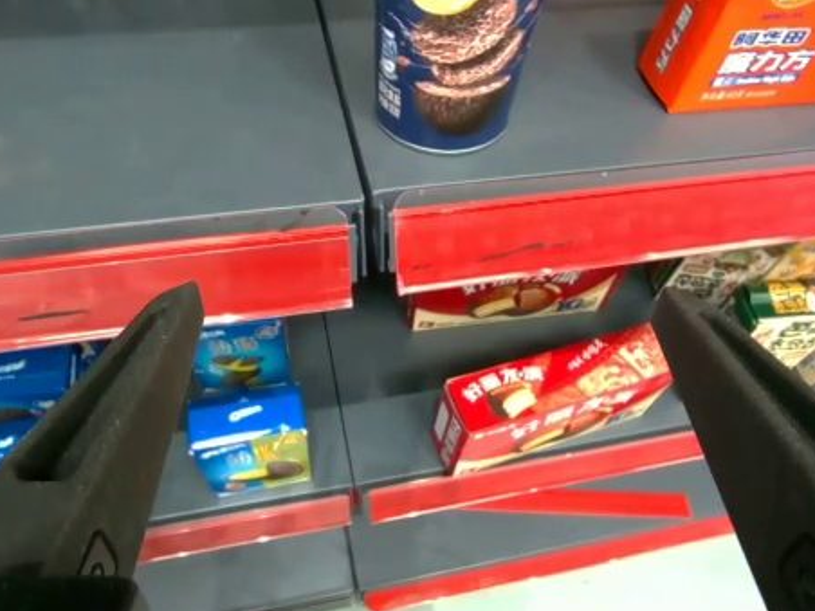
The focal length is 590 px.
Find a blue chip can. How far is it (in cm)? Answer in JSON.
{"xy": [451, 40], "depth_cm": 25.8}
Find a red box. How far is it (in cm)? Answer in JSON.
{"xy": [523, 404], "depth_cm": 56.2}
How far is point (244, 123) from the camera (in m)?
0.29
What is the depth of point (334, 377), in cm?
69.1
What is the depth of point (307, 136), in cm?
29.4
